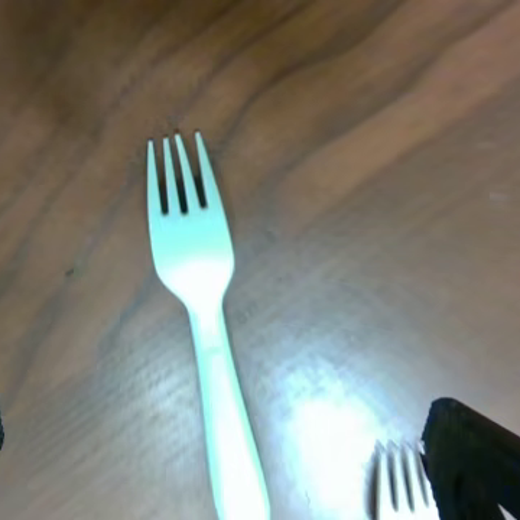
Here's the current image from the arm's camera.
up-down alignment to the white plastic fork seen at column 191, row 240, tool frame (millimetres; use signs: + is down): -12
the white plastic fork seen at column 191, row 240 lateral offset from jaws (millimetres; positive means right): -6
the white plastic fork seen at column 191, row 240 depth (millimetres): 154
